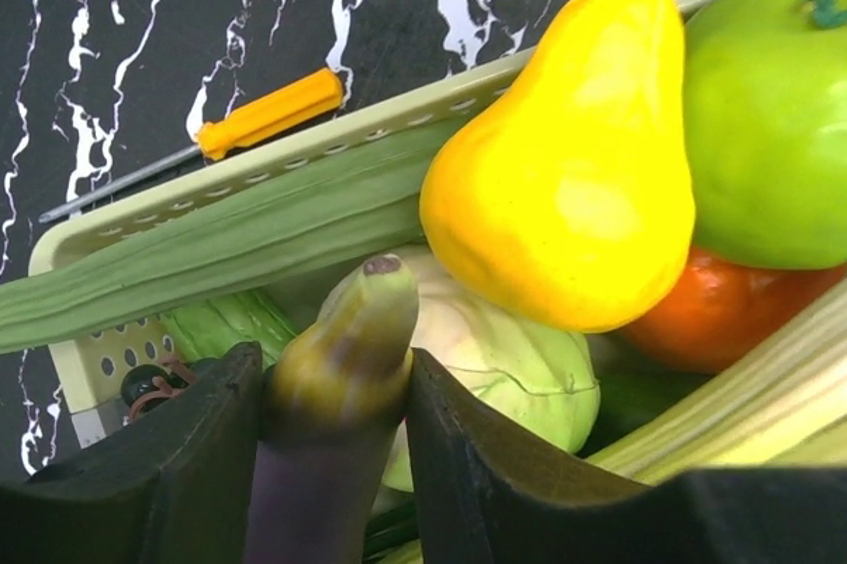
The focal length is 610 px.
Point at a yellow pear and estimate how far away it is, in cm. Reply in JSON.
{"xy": [564, 170], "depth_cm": 13.6}
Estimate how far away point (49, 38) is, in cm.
29.6
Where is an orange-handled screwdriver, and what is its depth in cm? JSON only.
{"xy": [248, 121], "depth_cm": 26.9}
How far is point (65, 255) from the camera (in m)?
0.217
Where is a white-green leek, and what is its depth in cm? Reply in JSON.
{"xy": [811, 353], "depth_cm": 15.7}
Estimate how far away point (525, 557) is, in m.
0.054
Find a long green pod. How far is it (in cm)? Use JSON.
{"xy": [177, 262], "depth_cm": 19.5}
